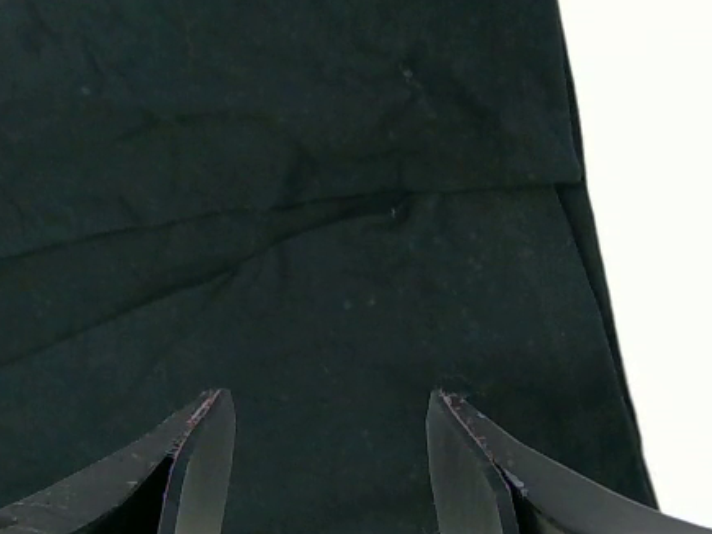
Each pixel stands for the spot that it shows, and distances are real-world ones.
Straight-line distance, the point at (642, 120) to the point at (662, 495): 13.3 cm.
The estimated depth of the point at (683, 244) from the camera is 22.2 cm.
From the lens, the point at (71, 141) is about 24.5 cm away.
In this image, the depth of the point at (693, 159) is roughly 21.9 cm.
